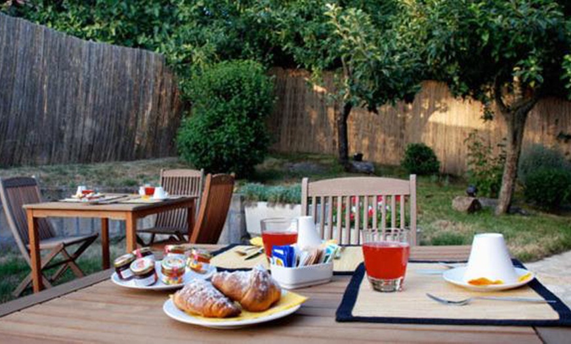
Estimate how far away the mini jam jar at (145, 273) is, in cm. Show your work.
Opposite edges: (143, 257), (143, 285)
True span ≈ 6.7 cm
Span in pixels = 285 - 257 = 28 px
Focal length ≈ 590 px
Depth = focal length · true span / span in pixels = 590 · 6.7 / 28 = 141.2 cm
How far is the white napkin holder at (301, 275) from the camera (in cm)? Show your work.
Opposite edges: (272, 276), (333, 274)
True span ≈ 14.3 cm
Span in pixels = √((333 - 272)² + (276 - 274)²) = 61 px
Depth = focal length · true span / span in pixels = 590 · 14.3 / 61 = 138.3 cm
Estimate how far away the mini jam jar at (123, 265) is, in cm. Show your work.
Opposite edges: (124, 254), (124, 279)
True span ≈ 6.2 cm
Span in pixels = 279 - 254 = 25 px
Depth = focal length · true span / span in pixels = 590 · 6.2 / 25 = 146.3 cm
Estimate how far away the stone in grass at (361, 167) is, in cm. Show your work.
Opposite edges: (350, 165), (375, 168)
True span ≈ 37.9 cm
Span in pixels = √((375 - 350)² + (168 - 165)²) = 25 px
Depth = focal length · true span / span in pixels = 590 · 37.9 / 25 = 894.4 cm
